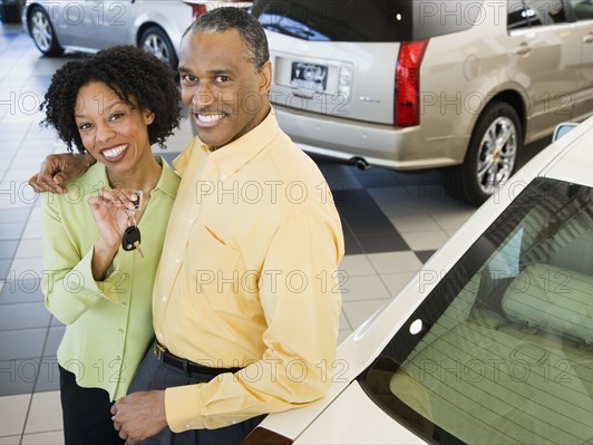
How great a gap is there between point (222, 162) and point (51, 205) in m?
0.51

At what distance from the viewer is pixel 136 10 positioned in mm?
8060

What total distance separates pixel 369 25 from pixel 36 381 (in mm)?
2650

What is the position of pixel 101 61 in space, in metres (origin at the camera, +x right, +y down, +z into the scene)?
(-0.47, -0.39, 1.84)

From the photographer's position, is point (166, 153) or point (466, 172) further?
point (166, 153)

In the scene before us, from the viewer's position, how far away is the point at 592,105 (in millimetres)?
5584

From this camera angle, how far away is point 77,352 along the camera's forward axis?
1.91 m

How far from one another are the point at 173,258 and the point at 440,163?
10.5 ft

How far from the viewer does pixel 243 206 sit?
4.99 ft

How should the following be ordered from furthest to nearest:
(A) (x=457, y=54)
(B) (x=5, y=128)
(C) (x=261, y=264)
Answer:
1. (B) (x=5, y=128)
2. (A) (x=457, y=54)
3. (C) (x=261, y=264)

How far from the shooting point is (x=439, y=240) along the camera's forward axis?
464 centimetres

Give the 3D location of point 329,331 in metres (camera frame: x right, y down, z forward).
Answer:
(0.07, 0.22, 1.52)

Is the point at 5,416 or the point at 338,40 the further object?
the point at 338,40

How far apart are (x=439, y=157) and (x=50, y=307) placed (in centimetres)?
324

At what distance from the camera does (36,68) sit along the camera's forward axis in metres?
9.26

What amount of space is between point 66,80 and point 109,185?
0.92 feet

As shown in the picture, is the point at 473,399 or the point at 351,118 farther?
the point at 351,118

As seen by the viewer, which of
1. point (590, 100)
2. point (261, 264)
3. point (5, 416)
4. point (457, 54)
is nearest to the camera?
point (261, 264)

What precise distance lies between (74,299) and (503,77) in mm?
3631

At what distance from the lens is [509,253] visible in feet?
6.28

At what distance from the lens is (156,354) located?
5.89 feet

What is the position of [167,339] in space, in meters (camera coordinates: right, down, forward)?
(-0.29, 0.27, 1.72)

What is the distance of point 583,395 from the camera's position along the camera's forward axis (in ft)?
5.40
